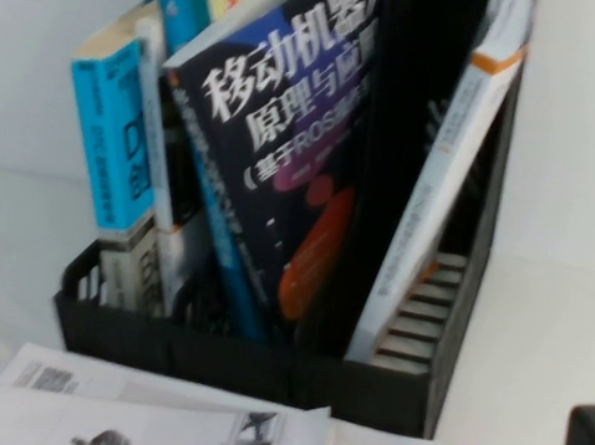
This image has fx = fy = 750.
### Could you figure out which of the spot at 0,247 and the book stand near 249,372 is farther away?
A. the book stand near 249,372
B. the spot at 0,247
B

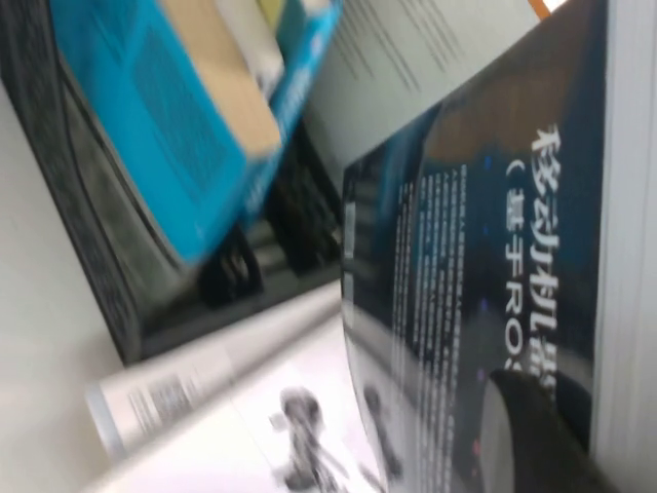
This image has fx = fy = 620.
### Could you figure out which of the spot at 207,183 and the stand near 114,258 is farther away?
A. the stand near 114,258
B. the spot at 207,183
A

